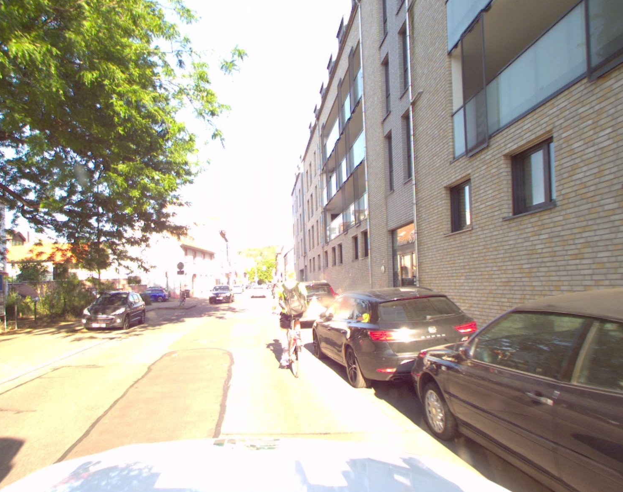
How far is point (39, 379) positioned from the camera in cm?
647

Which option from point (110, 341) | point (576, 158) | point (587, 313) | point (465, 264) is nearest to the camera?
point (587, 313)

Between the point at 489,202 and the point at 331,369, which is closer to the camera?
the point at 331,369

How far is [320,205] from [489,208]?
2311 cm

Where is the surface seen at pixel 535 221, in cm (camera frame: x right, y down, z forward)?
(383, -37, 808)

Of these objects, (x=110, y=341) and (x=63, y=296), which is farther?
(x=63, y=296)

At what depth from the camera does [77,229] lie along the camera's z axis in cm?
1809

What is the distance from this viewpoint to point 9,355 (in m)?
8.61

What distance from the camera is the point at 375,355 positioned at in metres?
5.63

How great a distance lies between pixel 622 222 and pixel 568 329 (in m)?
4.40

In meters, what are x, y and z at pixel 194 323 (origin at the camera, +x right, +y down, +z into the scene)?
(-5.01, 3.22, 16.46)

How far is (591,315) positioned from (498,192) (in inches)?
276

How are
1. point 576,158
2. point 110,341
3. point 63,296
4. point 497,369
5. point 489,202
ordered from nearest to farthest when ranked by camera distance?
1. point 497,369
2. point 576,158
3. point 489,202
4. point 110,341
5. point 63,296

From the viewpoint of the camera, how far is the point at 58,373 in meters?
6.92

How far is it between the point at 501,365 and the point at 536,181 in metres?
6.20

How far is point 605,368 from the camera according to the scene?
253cm

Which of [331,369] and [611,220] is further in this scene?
[331,369]

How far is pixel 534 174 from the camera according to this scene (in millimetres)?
8767

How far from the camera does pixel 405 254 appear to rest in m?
15.0

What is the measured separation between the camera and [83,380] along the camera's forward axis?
20.8 feet

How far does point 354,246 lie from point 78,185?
15360 mm

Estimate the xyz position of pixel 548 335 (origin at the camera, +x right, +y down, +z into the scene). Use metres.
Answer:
(1.52, 0.60, 2.96)

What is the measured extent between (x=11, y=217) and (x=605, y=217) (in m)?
21.4
